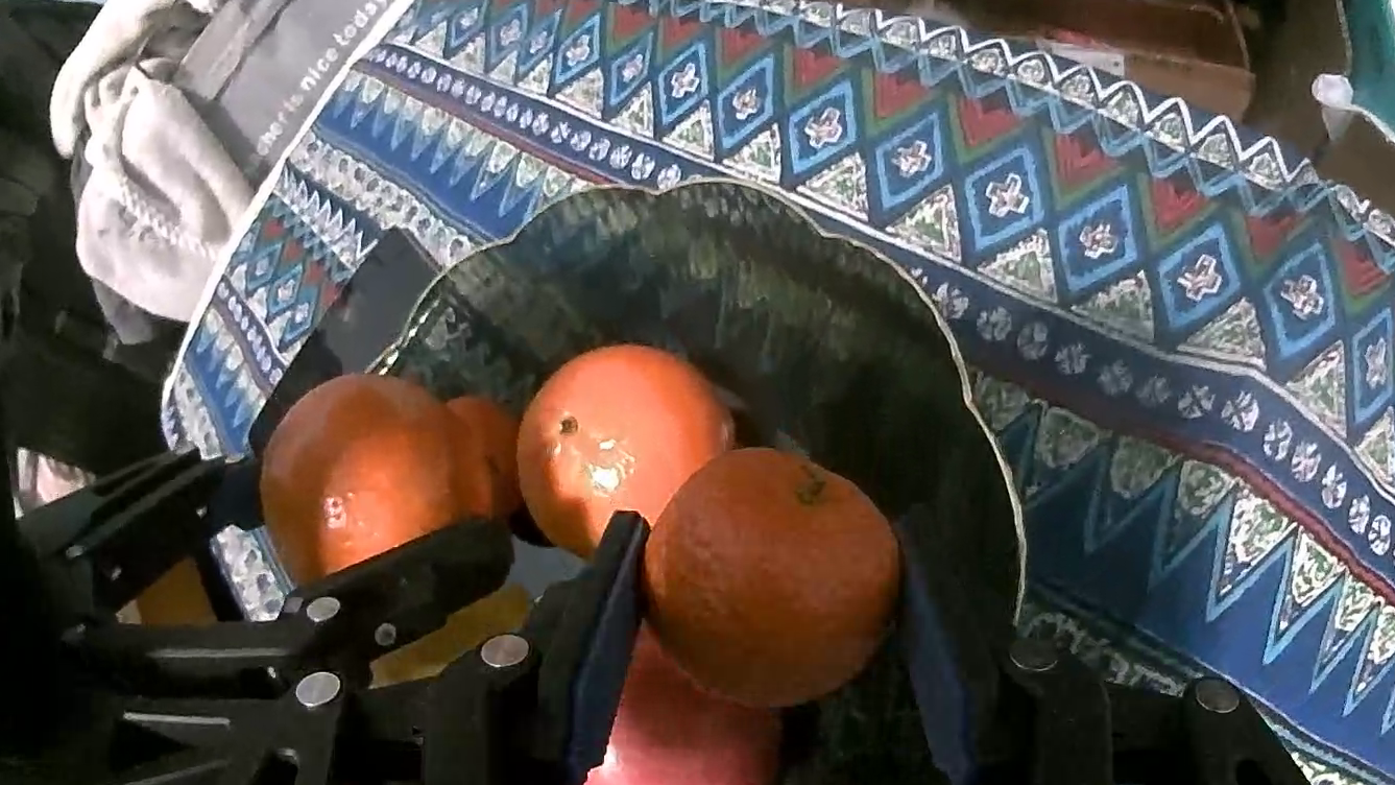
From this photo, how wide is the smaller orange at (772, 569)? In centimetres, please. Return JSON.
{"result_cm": 4}

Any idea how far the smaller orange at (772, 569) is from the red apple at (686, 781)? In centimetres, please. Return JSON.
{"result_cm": 7}

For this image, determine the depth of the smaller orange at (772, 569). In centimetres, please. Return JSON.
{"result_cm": 10}

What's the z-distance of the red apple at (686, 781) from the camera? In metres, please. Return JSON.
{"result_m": 0.12}

